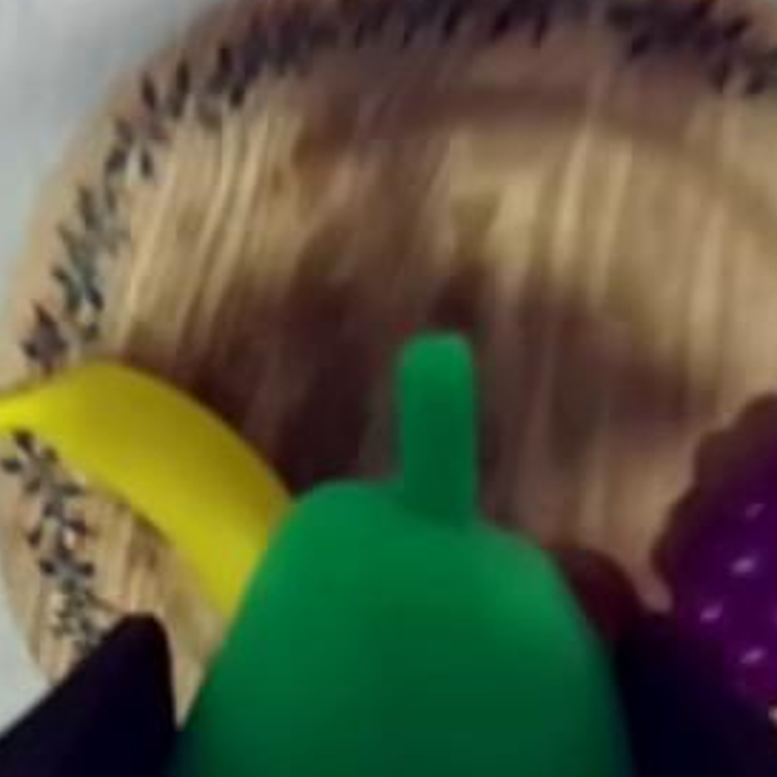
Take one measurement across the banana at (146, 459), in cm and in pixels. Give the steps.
Physical span ~ 3.3 cm
Edge pixels: (118, 496), (193, 400)
Span in the image = sqrt((193 - 118)**2 + (496 - 400)**2) = 122 px
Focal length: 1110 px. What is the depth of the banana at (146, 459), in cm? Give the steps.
Distance from the camera = focal length * physical span / span in the image = 1110 * 3.3 / 122 = 30.0 cm
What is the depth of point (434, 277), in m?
0.309
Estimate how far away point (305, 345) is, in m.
0.316
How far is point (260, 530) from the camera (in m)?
0.291
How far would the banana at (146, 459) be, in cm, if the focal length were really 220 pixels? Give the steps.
Distance from the camera = focal length * physical span / span in the image = 220 * 3.3 / 122 = 6.0 cm
